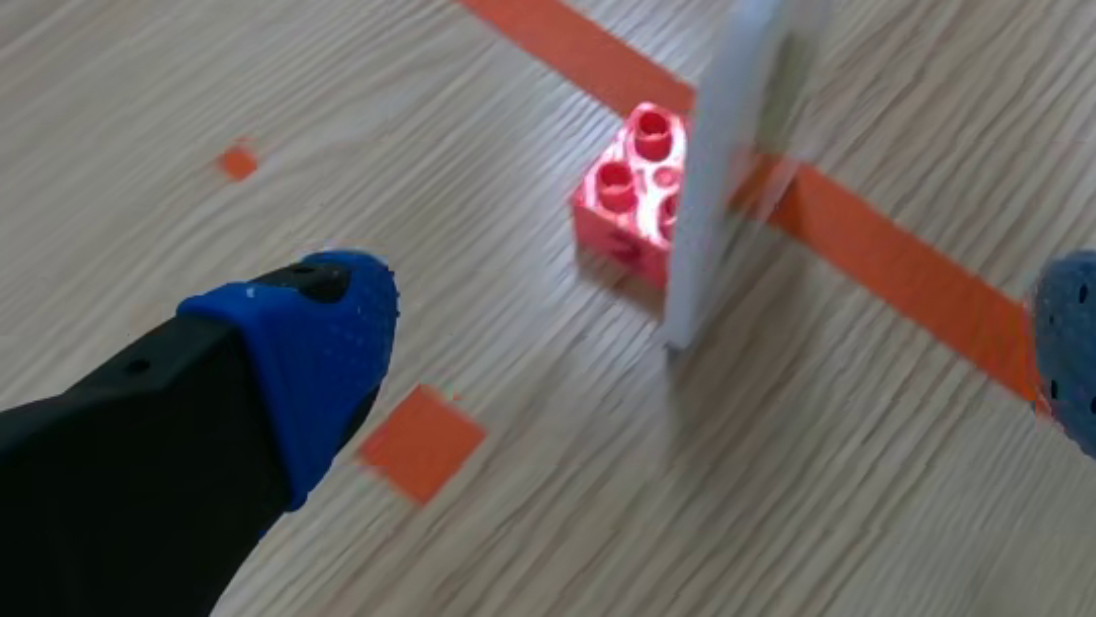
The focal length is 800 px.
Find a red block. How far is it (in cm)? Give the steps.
Location: (627, 197)
Edge pixels: (616, 259), (639, 107)
Apparent span = √((639 − 616)² + (259 − 107)²) = 154 px
Physical span ≈ 3.5 cm
Distance = focal length × physical span / apparent span = 800 × 3.5 / 154 = 18.2 cm
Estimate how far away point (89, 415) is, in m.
0.065
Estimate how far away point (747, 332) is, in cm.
17.7
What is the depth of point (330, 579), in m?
0.154
